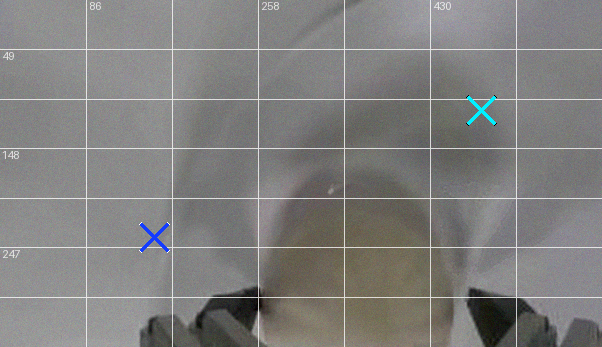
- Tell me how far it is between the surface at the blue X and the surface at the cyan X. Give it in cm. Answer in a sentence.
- The surface at the cyan X lies at a distance from the surface at the blue X of about 15.6 cm.
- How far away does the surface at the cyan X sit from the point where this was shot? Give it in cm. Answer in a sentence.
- The surface at the cyan X sits 23.5 cm from the camera.
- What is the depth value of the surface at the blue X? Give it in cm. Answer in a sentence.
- The distance from the camera to the surface at the blue X is 25.2 cm.
